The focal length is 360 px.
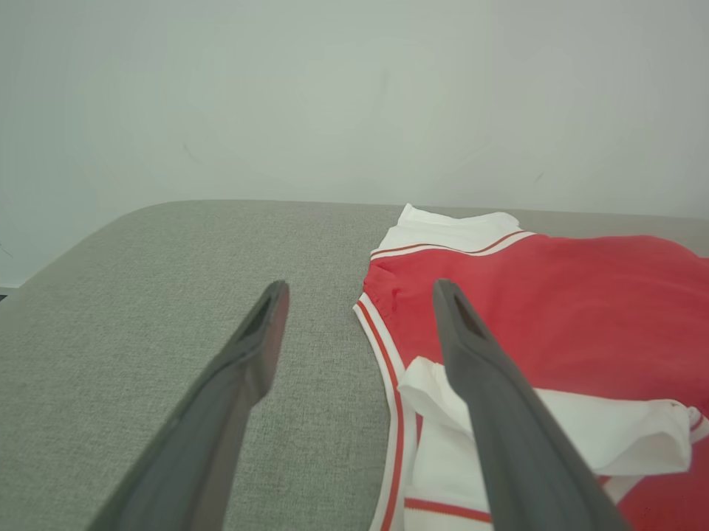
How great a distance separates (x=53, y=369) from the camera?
22.5 cm

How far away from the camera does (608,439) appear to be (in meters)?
0.148

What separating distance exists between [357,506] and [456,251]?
22.3 centimetres

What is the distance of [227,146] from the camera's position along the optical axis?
601 mm

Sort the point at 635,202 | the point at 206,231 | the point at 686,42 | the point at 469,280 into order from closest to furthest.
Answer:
the point at 469,280, the point at 206,231, the point at 686,42, the point at 635,202

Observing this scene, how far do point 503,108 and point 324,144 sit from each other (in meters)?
0.285

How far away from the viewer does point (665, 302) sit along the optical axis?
0.863 feet

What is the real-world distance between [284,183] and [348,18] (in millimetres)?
262

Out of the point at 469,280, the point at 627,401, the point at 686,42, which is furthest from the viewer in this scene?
the point at 686,42

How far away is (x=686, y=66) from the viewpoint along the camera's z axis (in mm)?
512

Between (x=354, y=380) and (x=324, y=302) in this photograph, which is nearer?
(x=354, y=380)

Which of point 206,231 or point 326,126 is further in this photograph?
point 326,126

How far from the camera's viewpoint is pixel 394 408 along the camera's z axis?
7.65 inches

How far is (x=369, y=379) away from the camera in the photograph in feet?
0.701

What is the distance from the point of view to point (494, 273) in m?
0.299

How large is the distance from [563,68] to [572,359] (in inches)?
19.61

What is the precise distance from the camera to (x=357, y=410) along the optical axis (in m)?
0.197

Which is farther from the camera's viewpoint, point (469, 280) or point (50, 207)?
point (50, 207)

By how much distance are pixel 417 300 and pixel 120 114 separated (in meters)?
0.593

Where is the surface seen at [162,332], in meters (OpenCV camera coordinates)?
(-0.134, 0.047, 0.249)

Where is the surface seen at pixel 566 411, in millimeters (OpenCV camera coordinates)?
(104, 72, 169)

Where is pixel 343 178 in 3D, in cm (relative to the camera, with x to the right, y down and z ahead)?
(-1.8, -14.9, 62.0)
